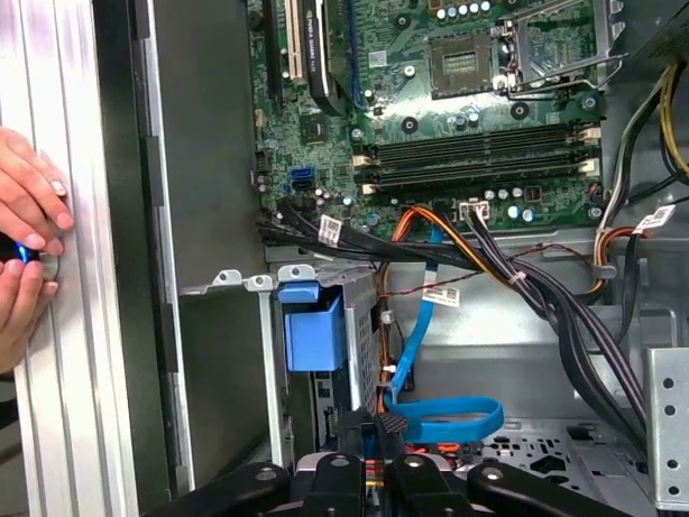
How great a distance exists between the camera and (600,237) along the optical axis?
0.286 meters

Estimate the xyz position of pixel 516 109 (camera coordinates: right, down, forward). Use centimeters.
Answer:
(11.9, -10.3, 30.6)

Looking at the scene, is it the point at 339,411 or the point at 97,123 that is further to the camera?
the point at 97,123

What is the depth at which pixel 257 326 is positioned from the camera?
1.109 ft

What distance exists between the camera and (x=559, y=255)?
30.8 centimetres

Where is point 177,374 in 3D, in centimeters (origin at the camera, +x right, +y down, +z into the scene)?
(-7.7, 5.4, 20.4)

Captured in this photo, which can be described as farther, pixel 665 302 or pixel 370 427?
pixel 665 302

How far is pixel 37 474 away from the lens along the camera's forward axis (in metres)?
0.442

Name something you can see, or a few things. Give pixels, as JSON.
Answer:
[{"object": "looped blue flat cable", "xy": [450, 417]}]

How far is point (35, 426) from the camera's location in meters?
0.444

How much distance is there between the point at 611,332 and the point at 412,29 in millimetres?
241

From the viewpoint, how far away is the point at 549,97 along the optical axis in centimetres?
30.1

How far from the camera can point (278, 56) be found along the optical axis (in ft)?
1.112

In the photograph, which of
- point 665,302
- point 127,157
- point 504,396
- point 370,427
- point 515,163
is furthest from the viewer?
point 504,396

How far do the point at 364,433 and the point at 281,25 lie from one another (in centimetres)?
30.7

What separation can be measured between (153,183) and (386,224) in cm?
17.4

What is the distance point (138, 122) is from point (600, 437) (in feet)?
1.145

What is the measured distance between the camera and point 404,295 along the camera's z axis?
0.340m
